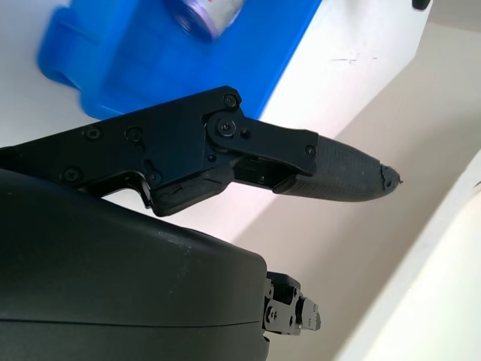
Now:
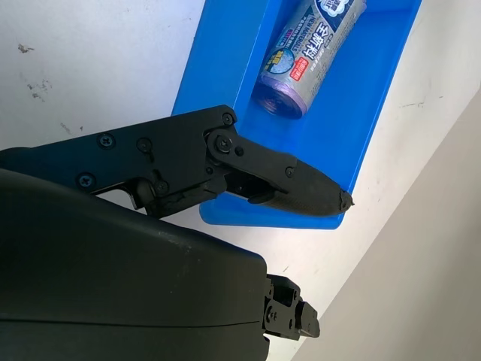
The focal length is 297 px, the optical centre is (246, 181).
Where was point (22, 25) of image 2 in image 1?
out of view
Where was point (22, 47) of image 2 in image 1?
out of view
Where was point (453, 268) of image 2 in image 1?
[355, 216]
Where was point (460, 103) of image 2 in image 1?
[393, 68]
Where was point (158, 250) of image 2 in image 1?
on the gripper
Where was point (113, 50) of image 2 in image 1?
out of view
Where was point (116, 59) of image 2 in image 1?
out of view
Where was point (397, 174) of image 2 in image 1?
[321, 126]
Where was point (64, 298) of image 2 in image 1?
on the gripper
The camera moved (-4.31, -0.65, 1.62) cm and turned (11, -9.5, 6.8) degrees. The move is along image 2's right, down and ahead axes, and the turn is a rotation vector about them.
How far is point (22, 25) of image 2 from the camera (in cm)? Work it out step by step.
Match in image 1: out of view, so can't triangulate
Depth ≈ 14.6 cm
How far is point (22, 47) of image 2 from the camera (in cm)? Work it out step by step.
Match in image 1: out of view, so can't triangulate
Depth ≈ 14.8 cm
